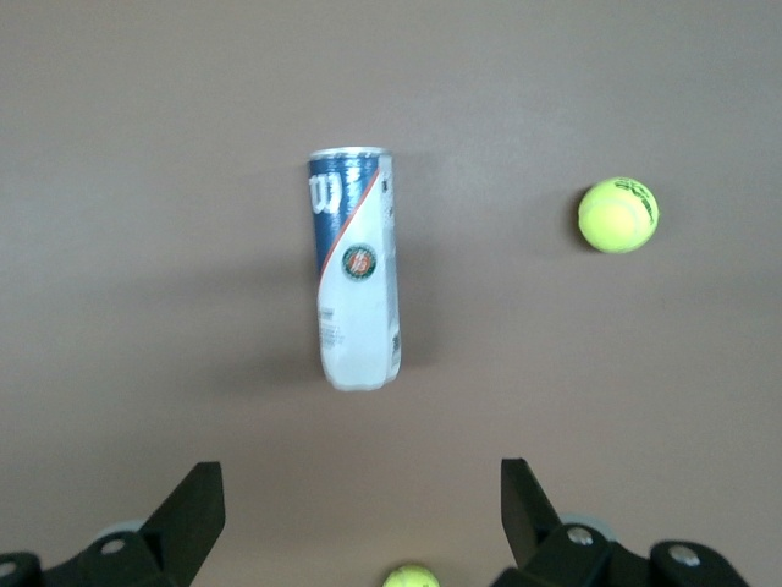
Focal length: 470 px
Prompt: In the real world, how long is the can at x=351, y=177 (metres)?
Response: 0.210

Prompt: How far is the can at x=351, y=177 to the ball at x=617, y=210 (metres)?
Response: 0.232

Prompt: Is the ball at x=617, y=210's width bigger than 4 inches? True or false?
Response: false

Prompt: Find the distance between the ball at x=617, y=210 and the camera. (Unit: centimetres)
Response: 41.0

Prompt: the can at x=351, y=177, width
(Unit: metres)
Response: 0.068

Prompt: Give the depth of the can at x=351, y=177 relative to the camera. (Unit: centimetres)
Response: 39.1

